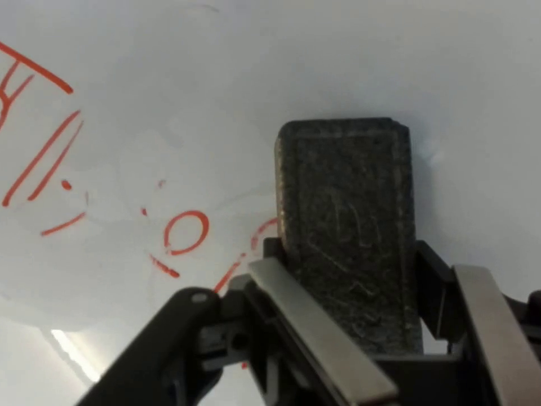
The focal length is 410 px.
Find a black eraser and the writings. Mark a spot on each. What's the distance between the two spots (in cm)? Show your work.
Black eraser: at (345, 168), depth ≈ 15.3 cm
Writings: at (38, 159), depth ≈ 18.9 cm
Offset across the image ≈ 13.4 cm
Depth offset = 18.9 − 15.3 = 3.6 cm
Straight-line distance = √(offset across the image² + depth offset²) = √(13.4² + 3.6²) = 13.9 cm
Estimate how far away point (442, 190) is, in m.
0.176
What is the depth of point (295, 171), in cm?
15.2
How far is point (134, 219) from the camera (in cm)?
18.7
